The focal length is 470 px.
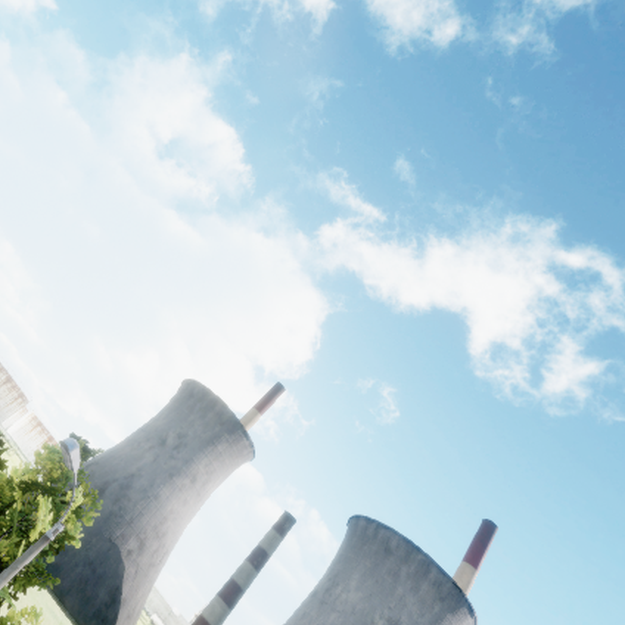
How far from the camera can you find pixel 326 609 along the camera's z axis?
82516mm

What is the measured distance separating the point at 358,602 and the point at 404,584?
7797 mm

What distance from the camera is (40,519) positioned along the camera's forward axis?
616 inches

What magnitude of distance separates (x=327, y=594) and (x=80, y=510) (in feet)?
254

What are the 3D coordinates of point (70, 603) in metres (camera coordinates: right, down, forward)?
(-39.88, 45.85, 78.59)

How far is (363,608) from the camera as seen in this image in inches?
3213

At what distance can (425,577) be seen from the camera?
84.5m

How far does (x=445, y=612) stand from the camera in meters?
84.1

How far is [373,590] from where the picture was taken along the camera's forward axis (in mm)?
83303

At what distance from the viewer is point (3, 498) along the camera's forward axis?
55.4ft

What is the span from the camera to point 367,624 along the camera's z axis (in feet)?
262

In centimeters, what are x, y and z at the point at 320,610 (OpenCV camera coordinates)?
(10, 4614, 8278)

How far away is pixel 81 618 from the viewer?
7954 cm

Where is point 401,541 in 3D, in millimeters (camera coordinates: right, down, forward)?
(13625, 36848, 86936)
